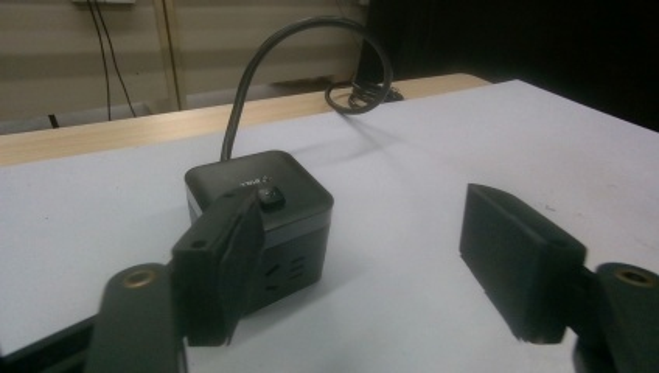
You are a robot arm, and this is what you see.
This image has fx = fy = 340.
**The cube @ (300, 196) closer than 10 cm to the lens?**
No.

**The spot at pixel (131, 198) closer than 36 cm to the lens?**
Yes.

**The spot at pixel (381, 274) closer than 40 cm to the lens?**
Yes.

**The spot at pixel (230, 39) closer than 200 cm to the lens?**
Yes.

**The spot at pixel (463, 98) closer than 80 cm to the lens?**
Yes.

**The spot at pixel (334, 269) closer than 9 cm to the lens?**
No.

